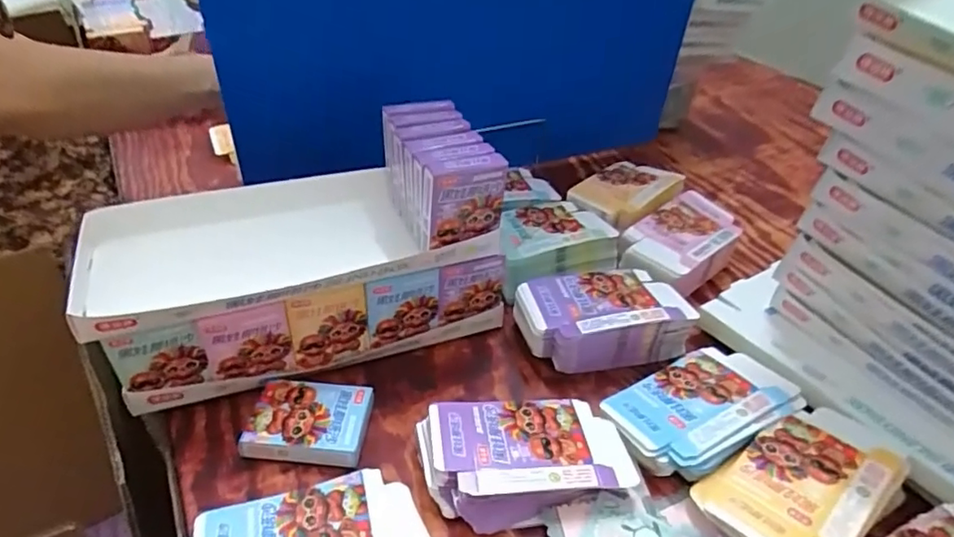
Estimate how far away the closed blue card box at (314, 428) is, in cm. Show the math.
Opposite edges: (249, 416), (366, 428)
Physical size ≈ 9.7 cm
Size in the image = √((366 - 249)² + (428 - 416)²) = 118 px
Focal length ≈ 590 px
Depth = focal length × physical size / size in the image = 590 × 9.7 / 118 = 48.5 cm
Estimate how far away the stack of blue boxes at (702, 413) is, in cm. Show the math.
Opposite edges: (638, 461), (771, 370)
Physical size ≈ 13.5 cm
Size in the image = √((771 - 638)² + (461 - 370)²) = 161 px
Depth = focal length × physical size / size in the image = 590 × 13.5 / 161 = 49.5 cm
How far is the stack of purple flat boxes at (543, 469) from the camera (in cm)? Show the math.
Opposite edges: (422, 469), (638, 469)
Physical size ≈ 16.7 cm
Size in the image = 638 - 422 = 216 px
Depth = focal length × physical size / size in the image = 590 × 16.7 / 216 = 45.6 cm
